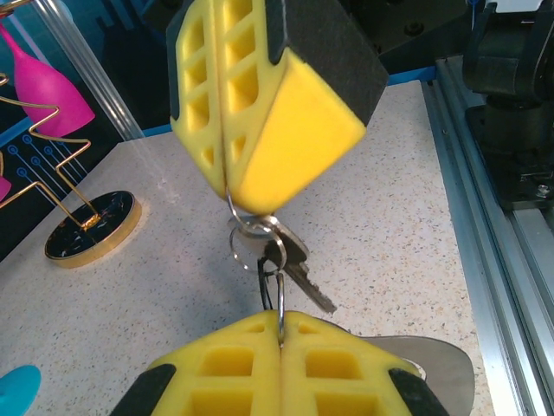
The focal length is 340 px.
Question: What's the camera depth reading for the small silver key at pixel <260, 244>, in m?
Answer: 0.089

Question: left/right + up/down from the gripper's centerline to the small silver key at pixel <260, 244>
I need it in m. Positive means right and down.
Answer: [-0.006, -0.024]

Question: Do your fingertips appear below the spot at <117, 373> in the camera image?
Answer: no

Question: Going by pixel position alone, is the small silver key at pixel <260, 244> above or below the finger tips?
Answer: above

